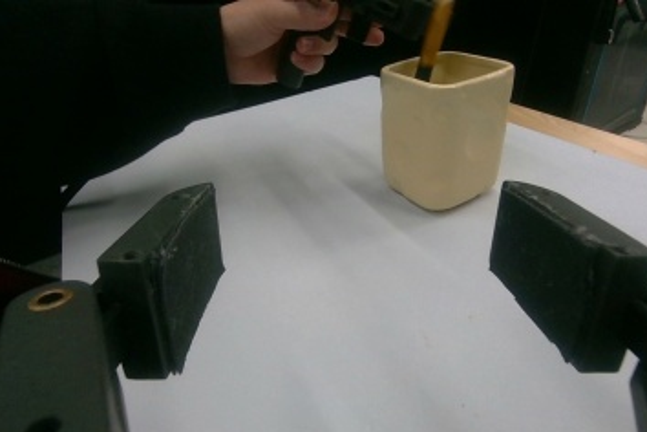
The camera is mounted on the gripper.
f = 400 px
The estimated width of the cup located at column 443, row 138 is 9.8 centimeters.
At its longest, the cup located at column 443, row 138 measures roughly 13.9 centimeters.
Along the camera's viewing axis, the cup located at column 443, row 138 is 29.6 centimeters out.
